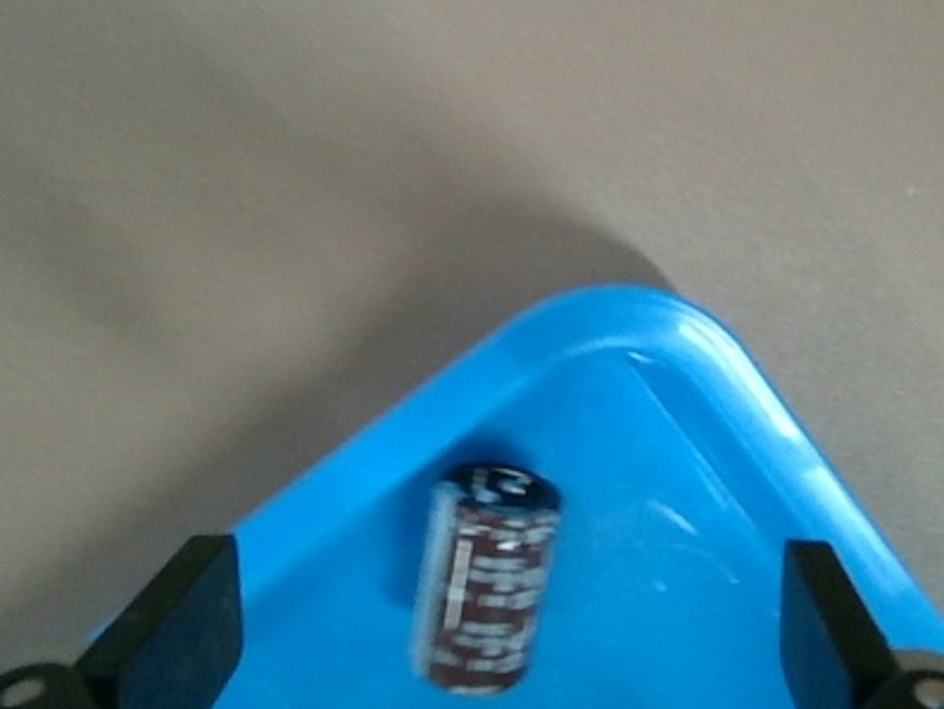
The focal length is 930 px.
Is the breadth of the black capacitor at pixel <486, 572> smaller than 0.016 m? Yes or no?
no

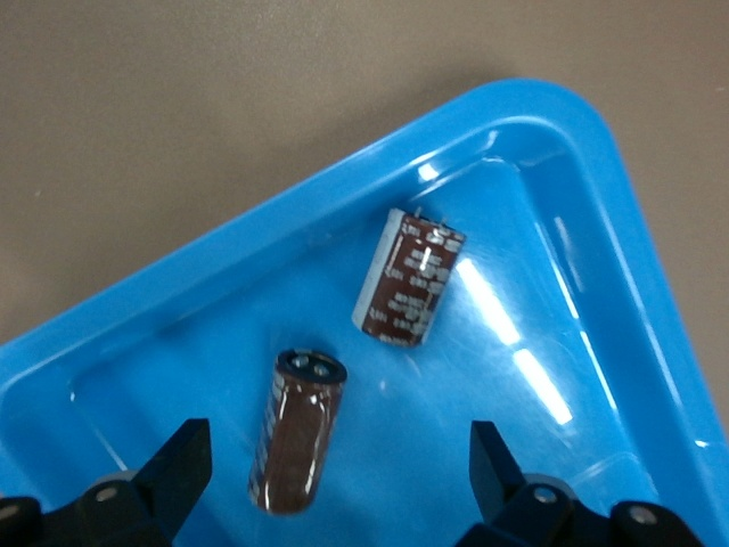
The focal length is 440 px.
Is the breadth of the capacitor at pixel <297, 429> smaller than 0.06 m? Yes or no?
yes

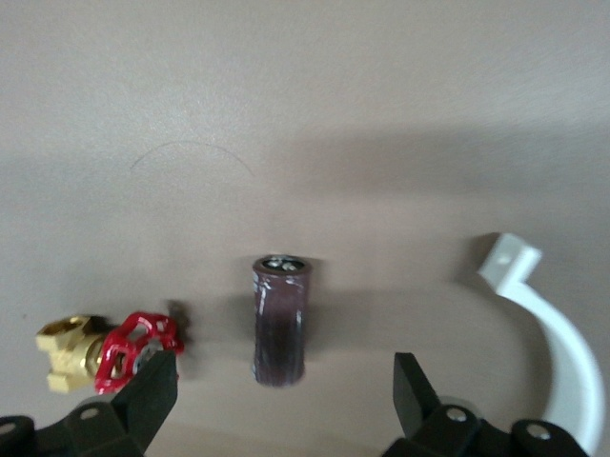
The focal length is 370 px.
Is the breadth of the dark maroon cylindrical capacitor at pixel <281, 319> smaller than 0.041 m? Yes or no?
yes

